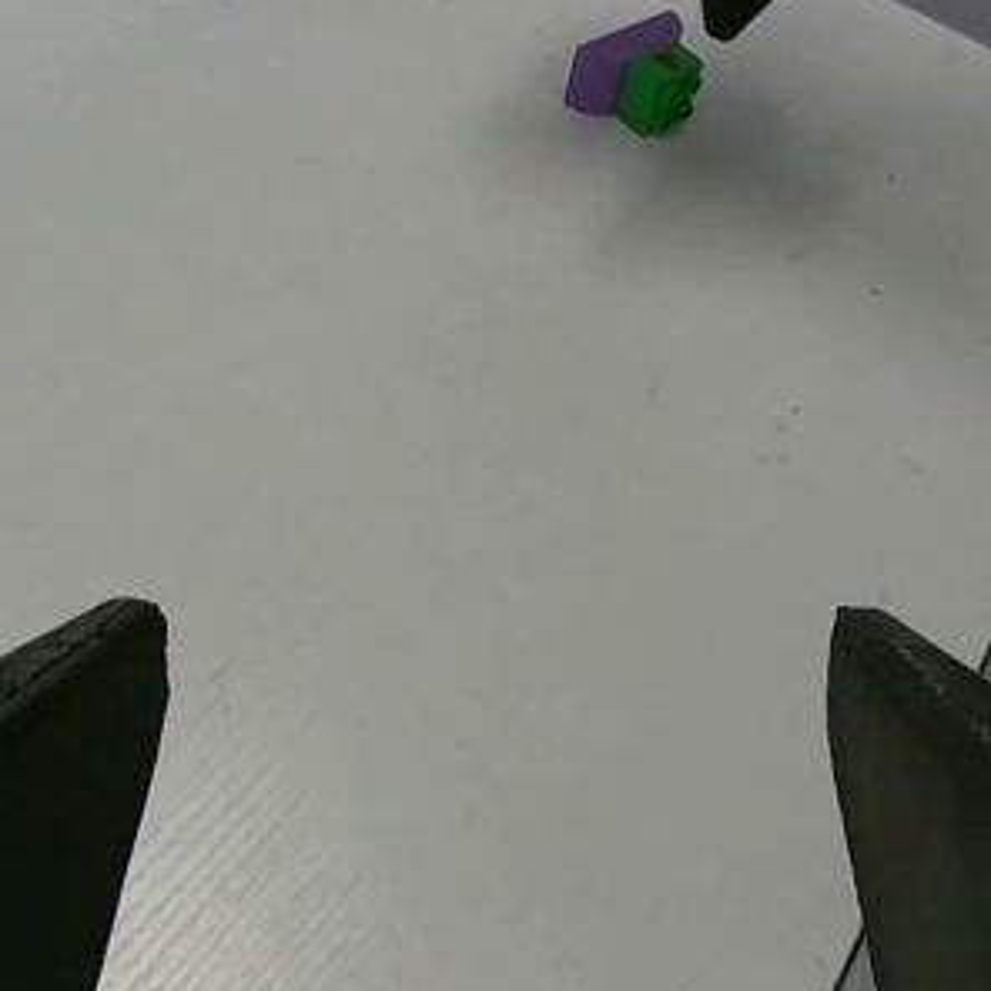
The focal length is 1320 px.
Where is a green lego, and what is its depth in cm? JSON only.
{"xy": [664, 82], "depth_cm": 59.6}
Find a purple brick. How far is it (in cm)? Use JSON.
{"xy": [604, 58], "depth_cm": 59.9}
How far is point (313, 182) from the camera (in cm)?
55.8
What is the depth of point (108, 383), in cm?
47.5
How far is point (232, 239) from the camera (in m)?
0.530
